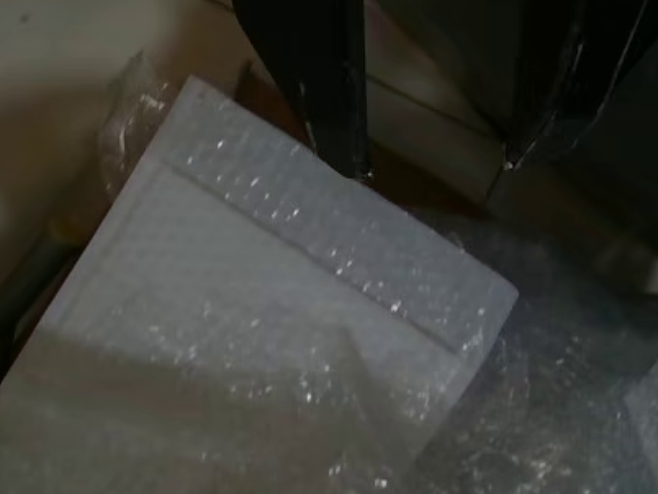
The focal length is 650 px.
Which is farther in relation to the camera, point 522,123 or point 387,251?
point 387,251

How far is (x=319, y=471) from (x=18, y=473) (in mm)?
146

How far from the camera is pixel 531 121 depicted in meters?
0.10

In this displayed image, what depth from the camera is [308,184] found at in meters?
0.37

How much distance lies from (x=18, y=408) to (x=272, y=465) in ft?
0.44

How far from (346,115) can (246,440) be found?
11.17 inches

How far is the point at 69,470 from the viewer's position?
1.069 ft

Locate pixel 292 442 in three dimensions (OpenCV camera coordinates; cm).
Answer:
(-1.9, 10.4, 34.7)

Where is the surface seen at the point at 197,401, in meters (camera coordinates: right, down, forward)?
(-0.072, 0.085, 0.359)

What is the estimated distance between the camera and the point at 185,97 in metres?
0.37

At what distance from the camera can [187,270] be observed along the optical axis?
1.225 ft

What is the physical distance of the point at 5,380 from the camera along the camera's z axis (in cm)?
35.7

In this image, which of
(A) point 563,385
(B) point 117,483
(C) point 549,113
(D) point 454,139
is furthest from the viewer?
(D) point 454,139

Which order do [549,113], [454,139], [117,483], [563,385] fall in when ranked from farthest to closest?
1. [454,139]
2. [563,385]
3. [117,483]
4. [549,113]

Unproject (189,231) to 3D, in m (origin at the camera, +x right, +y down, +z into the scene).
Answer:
(-0.078, -0.009, 0.372)

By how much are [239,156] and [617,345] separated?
11.14 inches

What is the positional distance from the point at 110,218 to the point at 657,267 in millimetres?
759

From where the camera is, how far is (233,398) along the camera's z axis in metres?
0.36

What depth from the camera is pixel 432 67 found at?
0.75 metres

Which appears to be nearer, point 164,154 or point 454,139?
point 164,154

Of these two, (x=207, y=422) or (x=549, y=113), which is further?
(x=207, y=422)

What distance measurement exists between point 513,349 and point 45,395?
27.4cm

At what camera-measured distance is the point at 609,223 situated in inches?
33.59
